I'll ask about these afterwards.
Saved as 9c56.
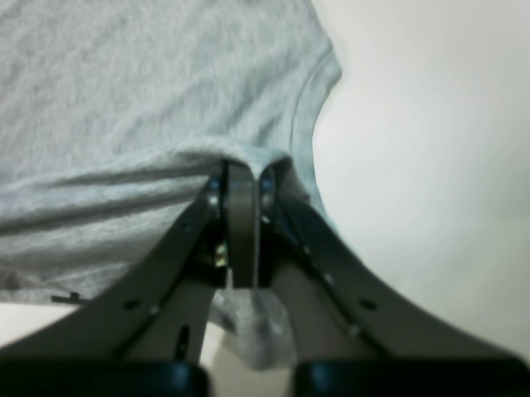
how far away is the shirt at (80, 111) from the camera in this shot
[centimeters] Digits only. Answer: 22.3
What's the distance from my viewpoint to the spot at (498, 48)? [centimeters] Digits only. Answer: 26.9
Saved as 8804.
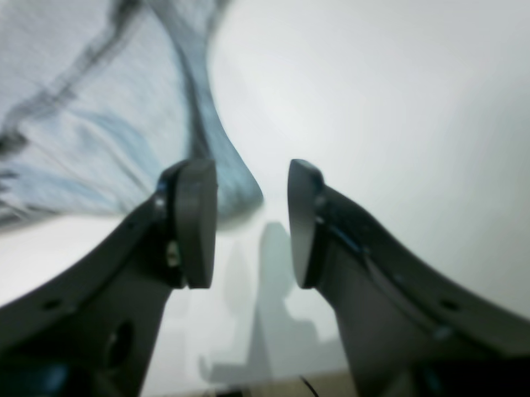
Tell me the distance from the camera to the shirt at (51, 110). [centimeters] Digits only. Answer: 23.5
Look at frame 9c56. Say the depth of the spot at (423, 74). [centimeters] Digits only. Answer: 26.3
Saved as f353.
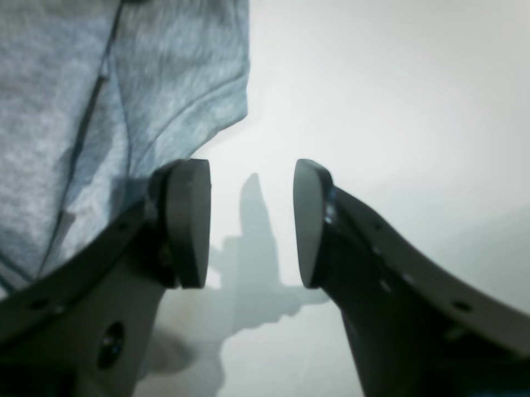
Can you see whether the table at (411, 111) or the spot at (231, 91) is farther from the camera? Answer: table at (411, 111)
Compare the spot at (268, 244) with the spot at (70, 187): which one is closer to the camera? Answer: spot at (70, 187)
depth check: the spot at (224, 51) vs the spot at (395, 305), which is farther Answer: spot at (224, 51)
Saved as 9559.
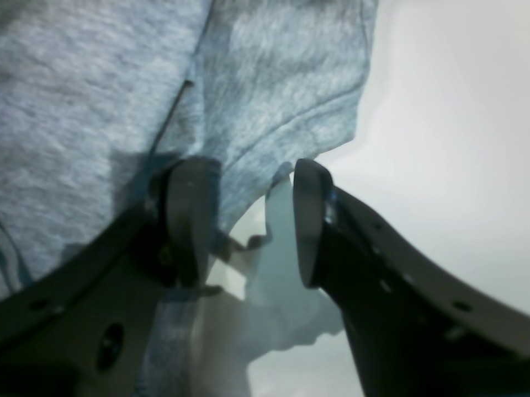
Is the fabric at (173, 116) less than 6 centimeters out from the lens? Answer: Nope.
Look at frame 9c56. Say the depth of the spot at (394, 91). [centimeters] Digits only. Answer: 25.9
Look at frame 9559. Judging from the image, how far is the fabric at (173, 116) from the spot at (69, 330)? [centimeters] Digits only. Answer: 7.0
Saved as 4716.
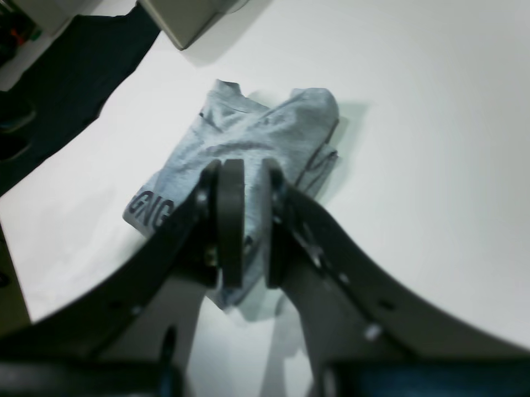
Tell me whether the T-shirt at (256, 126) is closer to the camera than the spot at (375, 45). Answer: Yep.
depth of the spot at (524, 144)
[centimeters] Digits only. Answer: 23.5
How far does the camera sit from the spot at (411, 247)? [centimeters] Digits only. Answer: 23.6
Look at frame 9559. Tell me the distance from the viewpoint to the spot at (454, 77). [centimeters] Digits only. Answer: 12.5
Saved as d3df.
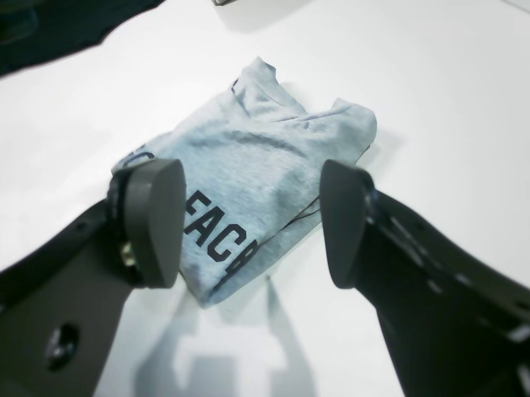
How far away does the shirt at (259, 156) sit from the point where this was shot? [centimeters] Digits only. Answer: 25.5
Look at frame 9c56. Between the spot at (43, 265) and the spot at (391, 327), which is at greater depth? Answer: spot at (43, 265)
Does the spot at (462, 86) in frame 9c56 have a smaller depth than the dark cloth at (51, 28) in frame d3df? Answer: Yep.
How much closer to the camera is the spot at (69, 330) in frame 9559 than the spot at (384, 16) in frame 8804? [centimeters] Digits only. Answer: 14.4
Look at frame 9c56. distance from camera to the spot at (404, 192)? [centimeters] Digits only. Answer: 24.4
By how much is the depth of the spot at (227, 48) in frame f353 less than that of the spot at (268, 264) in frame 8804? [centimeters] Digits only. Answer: 5.2
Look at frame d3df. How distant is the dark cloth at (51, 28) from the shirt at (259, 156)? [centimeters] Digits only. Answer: 48.9
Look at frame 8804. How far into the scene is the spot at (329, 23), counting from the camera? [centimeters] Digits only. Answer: 20.5
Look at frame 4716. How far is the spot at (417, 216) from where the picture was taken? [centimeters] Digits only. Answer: 24.4
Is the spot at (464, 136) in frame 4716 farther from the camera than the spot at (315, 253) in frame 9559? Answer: Yep.
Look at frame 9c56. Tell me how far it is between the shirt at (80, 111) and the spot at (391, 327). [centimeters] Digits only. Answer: 24.8
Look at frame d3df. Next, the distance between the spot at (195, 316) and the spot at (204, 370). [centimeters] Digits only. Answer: 4.1
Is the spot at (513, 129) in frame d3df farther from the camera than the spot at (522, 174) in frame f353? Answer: Yep.
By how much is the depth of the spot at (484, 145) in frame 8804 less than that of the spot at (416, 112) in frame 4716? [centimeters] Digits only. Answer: 10.7
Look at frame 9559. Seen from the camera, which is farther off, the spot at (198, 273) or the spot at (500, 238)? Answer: spot at (500, 238)
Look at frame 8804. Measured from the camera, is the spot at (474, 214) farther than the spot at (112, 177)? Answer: Nope.
